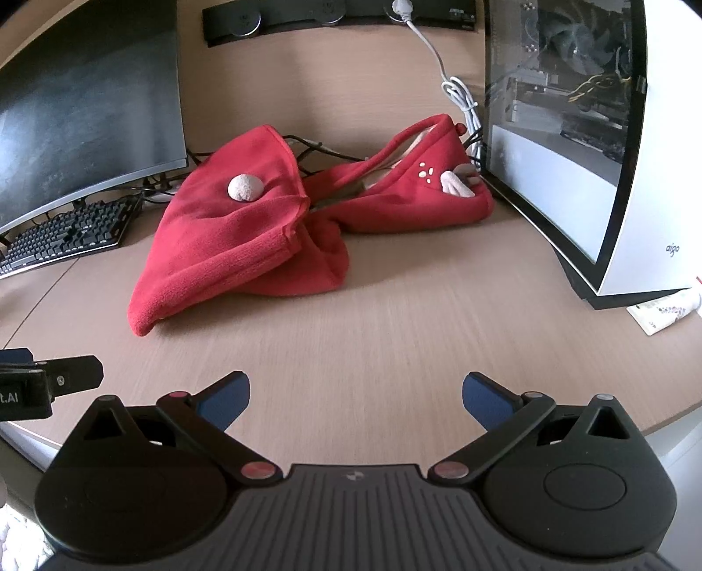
the spot at (521, 94) distance to camera = 39.0 centimeters.
far object the spot at (394, 279) vs the spot at (366, 372) = The spot at (394, 279).
camera depth of the spot at (419, 415) = 23.4 centimeters.
the spot at (300, 95) depth (from camera) = 53.6 centimeters.
the spot at (516, 164) camera distance = 45.4 centimeters.
the spot at (265, 207) camera range = 34.0 centimeters.
the spot at (516, 164)–the spot at (300, 95) distance = 40.5 centimeters.
